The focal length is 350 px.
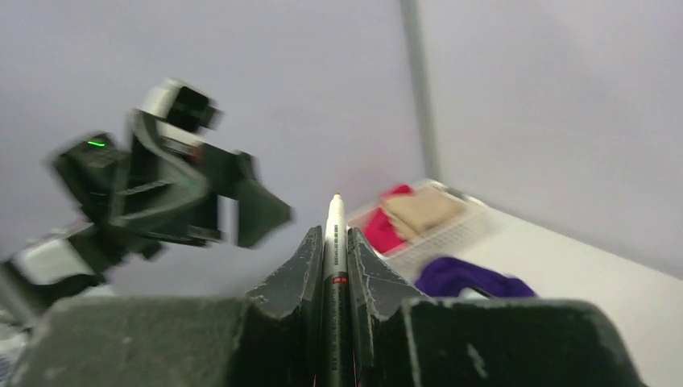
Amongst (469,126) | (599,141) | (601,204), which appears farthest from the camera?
(469,126)

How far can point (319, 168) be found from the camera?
89.1cm

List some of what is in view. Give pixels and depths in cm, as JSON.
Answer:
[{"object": "marker", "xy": [335, 230], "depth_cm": 14.9}]

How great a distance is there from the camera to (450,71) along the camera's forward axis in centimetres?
86.2

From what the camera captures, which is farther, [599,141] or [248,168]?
[599,141]

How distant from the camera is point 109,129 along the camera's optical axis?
0.651 meters

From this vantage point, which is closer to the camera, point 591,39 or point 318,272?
point 318,272

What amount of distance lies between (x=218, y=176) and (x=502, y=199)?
776 mm

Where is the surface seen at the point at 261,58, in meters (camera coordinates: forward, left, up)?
(0.746, 0.169, 0.292)

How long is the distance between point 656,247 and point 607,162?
174 mm

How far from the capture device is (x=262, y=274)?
0.897 m

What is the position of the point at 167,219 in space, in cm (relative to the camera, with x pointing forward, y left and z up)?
(24.9, 12.4, -1.8)

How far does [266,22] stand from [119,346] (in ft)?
2.635

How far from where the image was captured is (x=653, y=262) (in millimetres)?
636

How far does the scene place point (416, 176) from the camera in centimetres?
105.7

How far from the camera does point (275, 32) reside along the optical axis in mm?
743

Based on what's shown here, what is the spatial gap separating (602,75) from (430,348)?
0.739 metres

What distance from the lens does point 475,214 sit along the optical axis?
0.798m
